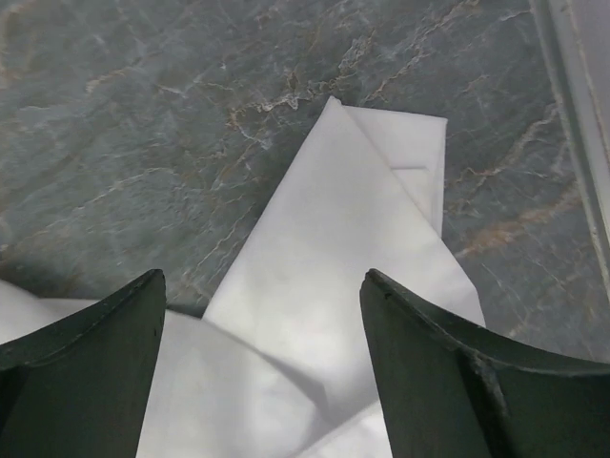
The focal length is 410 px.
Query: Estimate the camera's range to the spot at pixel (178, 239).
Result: ~21.6 cm
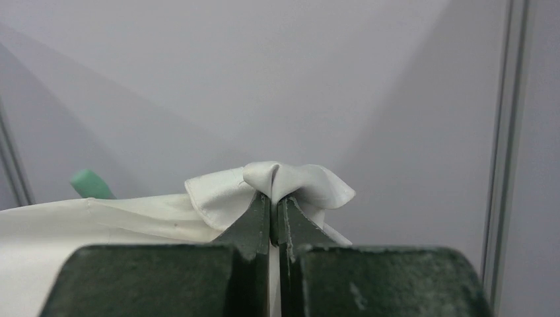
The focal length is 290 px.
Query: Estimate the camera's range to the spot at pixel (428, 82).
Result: ~55.3 cm
